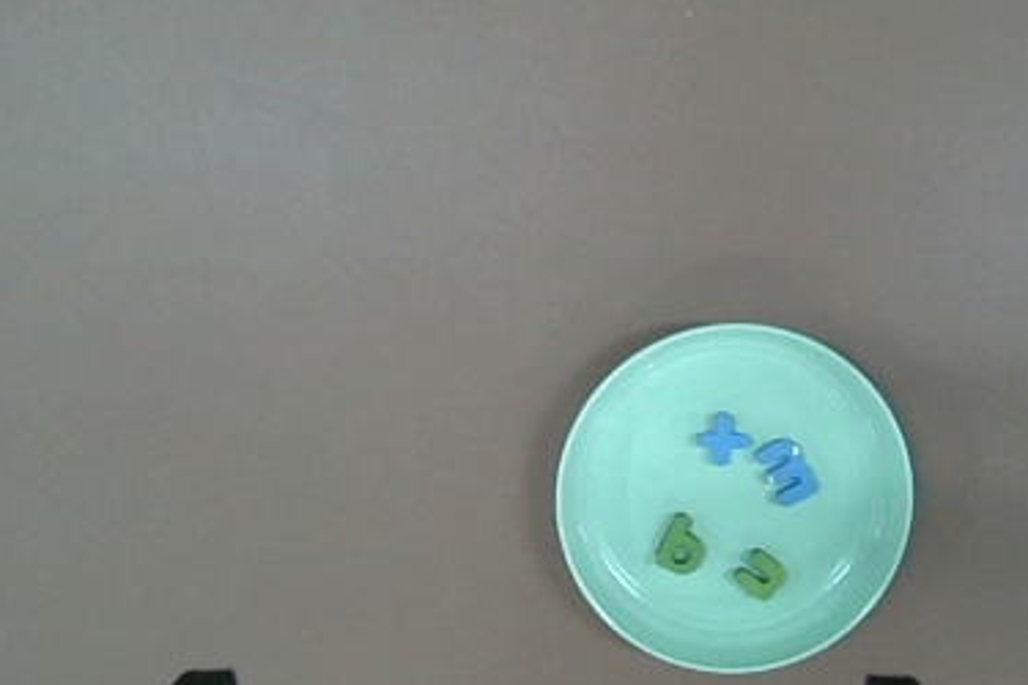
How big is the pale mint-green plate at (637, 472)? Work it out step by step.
Physical size ≈ 20.1 cm
Opposite edges: (609, 623), (860, 373)
Apparent size = √((860 − 609)² + (623 − 373)²) = 354 px
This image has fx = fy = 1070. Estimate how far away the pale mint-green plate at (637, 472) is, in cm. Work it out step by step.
Depth = focal length × physical size ÷ apparent size = 1070 × 20.1 ÷ 354 = 60.8 cm
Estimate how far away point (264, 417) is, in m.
0.611
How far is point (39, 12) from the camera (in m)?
0.585
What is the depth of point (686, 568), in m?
0.617
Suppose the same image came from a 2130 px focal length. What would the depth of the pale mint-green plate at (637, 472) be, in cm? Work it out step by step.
Depth = focal length × physical size ÷ apparent size = 2130 × 20.1 ÷ 354 = 120.9 cm
